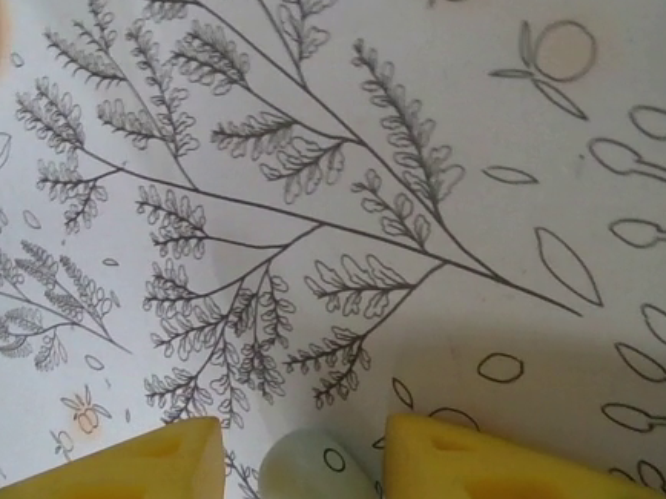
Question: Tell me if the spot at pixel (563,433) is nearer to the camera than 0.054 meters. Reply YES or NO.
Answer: NO

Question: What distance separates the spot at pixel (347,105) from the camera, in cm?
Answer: Roughly 9 centimeters from the viewpoint.

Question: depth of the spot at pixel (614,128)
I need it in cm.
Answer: 7 centimeters, roughly.

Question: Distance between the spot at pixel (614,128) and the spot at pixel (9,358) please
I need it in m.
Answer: It's about 0.16 meters.

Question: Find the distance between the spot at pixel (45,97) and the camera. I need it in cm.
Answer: Around 13 centimeters.

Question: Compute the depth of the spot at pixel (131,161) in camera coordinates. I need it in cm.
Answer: Roughly 11 centimeters.

